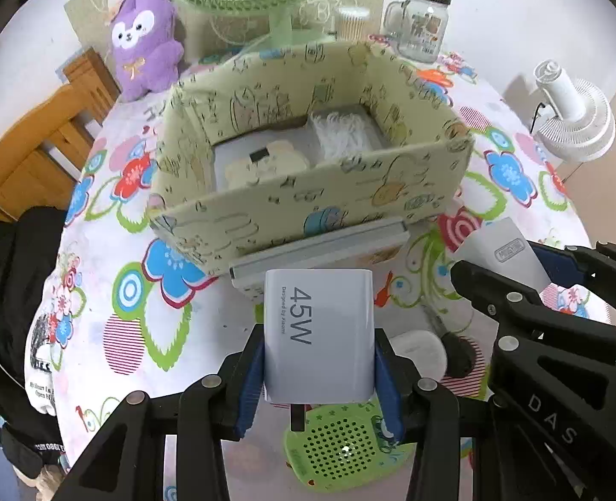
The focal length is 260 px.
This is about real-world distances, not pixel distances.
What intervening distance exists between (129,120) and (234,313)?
378mm

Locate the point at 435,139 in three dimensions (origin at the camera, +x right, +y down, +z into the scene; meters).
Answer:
(0.090, -0.081, 0.160)

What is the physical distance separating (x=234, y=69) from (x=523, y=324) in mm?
257

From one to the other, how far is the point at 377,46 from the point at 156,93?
37.6 centimetres

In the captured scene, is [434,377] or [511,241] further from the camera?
[434,377]

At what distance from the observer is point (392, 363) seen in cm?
8.6

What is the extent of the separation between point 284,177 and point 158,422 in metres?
0.113

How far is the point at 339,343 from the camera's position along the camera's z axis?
0.097 meters

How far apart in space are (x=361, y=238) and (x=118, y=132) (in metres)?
0.412

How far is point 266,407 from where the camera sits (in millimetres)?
167

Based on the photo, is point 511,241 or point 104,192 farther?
point 104,192

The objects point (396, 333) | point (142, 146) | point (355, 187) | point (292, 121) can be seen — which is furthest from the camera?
point (142, 146)

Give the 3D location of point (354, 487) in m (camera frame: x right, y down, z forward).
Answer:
(0.034, 0.179, 0.137)

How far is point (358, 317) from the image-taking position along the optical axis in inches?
3.95

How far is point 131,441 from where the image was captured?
44 millimetres

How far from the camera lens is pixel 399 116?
19.5 centimetres

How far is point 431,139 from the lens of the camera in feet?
0.540

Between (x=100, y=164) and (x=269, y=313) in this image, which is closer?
(x=269, y=313)

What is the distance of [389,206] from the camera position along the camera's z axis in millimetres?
169

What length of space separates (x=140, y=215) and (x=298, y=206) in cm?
20.2

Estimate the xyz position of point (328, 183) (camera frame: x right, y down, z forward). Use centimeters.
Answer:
(1.0, -3.4, 13.0)

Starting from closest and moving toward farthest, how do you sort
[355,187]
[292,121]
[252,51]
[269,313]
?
1. [269,313]
2. [355,187]
3. [292,121]
4. [252,51]

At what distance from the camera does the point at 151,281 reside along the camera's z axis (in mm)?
209
